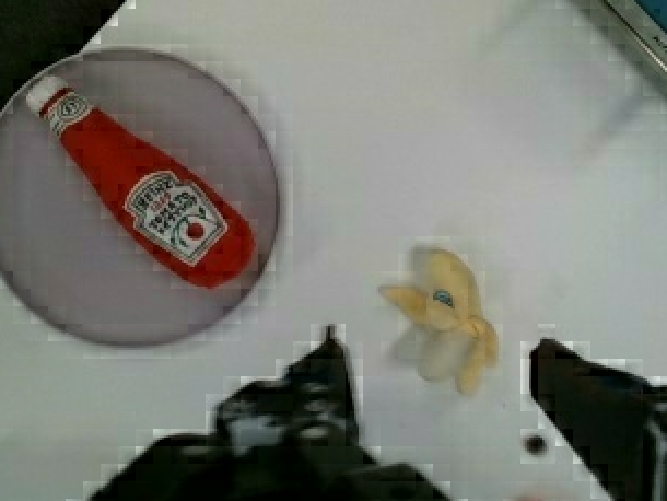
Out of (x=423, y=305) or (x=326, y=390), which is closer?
(x=326, y=390)

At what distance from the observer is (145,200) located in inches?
19.28

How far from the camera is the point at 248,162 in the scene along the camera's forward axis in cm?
55.2

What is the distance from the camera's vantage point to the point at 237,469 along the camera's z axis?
0.11m

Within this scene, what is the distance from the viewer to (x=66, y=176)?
1.777 ft

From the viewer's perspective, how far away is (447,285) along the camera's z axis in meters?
0.57

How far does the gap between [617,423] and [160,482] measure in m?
0.09

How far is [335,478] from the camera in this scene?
0.09m

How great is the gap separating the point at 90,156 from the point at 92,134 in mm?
17

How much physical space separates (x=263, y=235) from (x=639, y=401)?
43.5 centimetres

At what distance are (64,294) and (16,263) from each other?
4.5 centimetres

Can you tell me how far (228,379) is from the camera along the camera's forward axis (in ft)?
1.82

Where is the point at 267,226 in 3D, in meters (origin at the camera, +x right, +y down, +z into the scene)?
(-0.054, -0.020, 0.551)

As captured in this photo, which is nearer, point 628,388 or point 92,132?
point 628,388

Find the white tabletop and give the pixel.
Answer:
[451,132]

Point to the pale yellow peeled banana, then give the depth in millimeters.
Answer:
(442, 316), 568 millimeters

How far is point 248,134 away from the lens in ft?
1.82

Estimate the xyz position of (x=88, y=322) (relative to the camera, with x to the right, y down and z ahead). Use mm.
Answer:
(-197, 58, 537)
